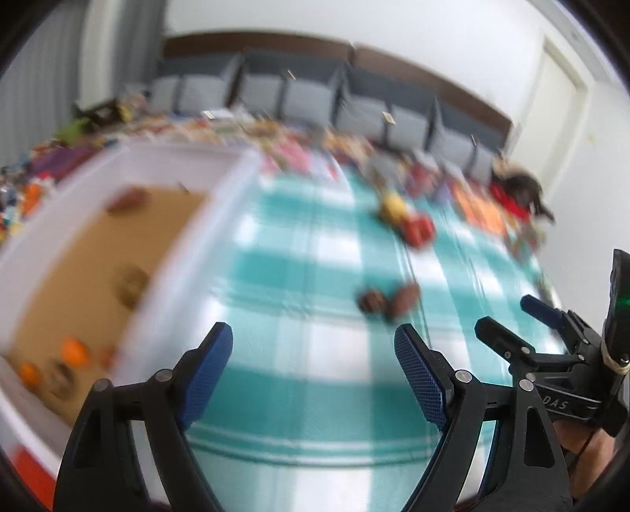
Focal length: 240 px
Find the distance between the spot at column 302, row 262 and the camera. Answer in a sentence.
The depth of the spot at column 302, row 262 is 0.352 m.

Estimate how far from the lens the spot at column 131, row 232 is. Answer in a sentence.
Relative to the camera, the spot at column 131, row 232 sits at a depth of 0.311 m.

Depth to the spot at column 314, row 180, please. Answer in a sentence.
The spot at column 314, row 180 appears at a camera distance of 0.539 m.

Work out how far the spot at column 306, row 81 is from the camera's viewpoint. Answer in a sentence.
The spot at column 306, row 81 has a depth from the camera of 1.037 m.

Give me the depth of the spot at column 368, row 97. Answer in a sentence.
In this image, the depth of the spot at column 368, row 97 is roughly 1.085 m.

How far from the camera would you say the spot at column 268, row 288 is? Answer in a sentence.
The distance between the lens and the spot at column 268, row 288 is 0.307 m.

